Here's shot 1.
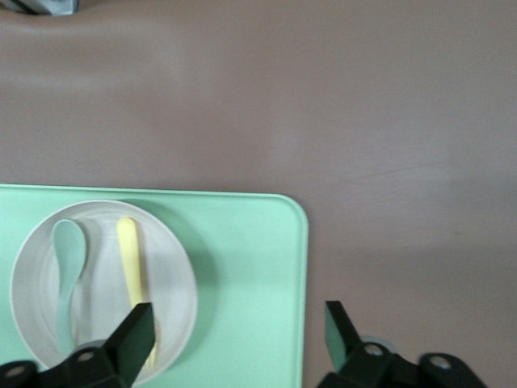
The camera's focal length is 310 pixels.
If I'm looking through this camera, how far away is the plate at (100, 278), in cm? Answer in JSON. {"result_cm": 34.2}
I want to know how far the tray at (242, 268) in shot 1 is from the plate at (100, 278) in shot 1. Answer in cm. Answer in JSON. {"result_cm": 15.8}
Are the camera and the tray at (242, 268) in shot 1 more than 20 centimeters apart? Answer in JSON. {"result": true}
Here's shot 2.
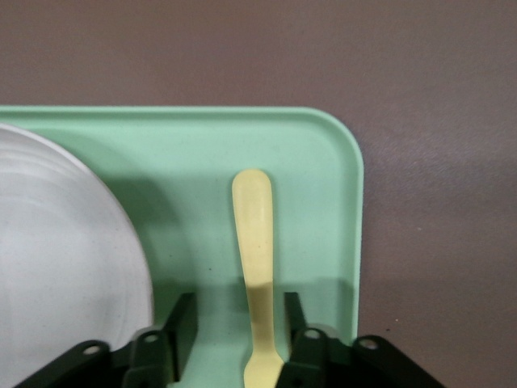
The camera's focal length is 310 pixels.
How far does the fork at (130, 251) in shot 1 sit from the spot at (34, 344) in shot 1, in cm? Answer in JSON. {"result_cm": 13.7}
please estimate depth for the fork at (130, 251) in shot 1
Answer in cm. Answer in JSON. {"result_cm": 33.3}
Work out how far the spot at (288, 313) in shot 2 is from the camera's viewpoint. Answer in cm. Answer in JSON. {"result_cm": 13.8}
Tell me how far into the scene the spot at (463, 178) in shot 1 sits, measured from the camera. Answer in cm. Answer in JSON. {"result_cm": 32.2}
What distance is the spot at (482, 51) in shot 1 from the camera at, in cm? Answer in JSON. {"result_cm": 31.9}
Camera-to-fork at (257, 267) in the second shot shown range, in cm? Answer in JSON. {"result_cm": 17.2}
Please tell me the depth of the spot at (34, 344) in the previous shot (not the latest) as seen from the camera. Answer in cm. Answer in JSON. {"result_cm": 32.4}
